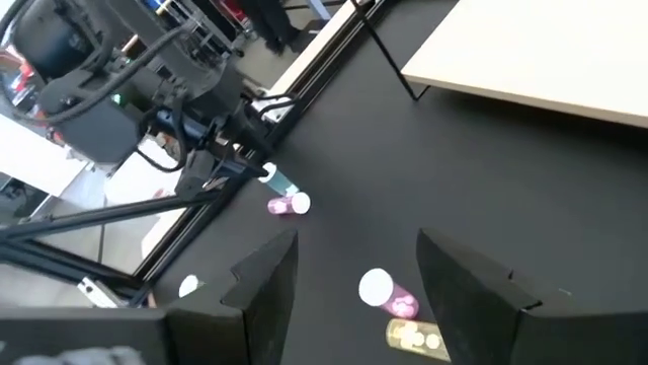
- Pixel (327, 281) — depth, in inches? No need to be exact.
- Depth: 14 inches.
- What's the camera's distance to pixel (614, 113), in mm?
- It's 235 millimeters away.
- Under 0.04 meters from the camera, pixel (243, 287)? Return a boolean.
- False
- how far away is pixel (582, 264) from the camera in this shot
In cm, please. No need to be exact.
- The camera is 23 centimeters from pixel (582, 264).
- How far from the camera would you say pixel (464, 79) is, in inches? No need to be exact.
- Close to 13 inches.
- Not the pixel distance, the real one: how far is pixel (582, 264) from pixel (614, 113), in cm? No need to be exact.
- Somewhere around 11 centimeters.
